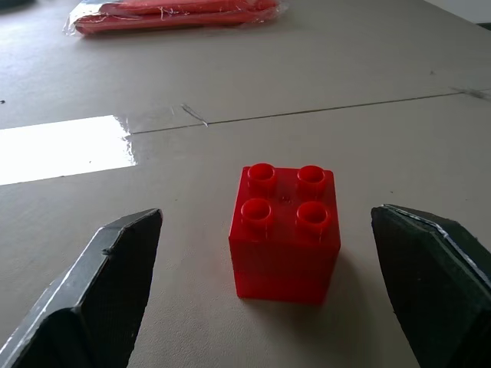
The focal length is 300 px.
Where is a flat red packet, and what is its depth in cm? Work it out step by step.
Position in the image: (176, 13)
Endpoints: (67, 18), (273, 18)
Span in the image = 273 − 67 = 206 px
Physical span ≈ 21.1 cm
Depth = focal length × physical span / span in the image = 300 × 21.1 / 206 = 30.7 cm
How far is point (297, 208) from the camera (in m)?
0.10
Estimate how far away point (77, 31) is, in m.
0.33
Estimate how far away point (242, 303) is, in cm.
11.4
